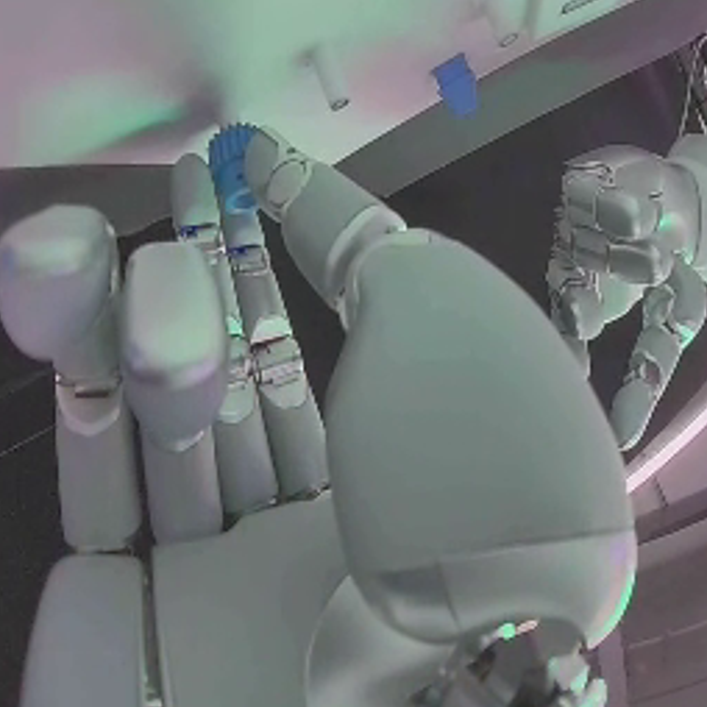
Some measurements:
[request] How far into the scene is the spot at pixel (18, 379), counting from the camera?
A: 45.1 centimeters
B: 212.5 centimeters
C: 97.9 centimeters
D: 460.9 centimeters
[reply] A
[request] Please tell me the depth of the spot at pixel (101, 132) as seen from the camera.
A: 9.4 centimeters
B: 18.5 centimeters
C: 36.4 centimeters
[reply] A
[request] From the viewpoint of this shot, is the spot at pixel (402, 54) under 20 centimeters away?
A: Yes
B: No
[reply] A
